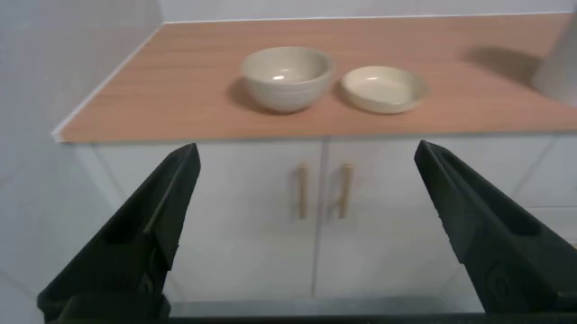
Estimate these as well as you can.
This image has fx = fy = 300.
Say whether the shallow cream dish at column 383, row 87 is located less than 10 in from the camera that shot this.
No.
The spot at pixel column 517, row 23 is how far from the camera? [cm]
75.8 cm.
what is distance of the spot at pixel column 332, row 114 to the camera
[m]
0.448 m.
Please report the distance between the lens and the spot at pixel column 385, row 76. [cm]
52.5 cm.
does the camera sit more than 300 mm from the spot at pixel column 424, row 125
Yes.
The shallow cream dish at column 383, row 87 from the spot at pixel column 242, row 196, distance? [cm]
30.9 cm.
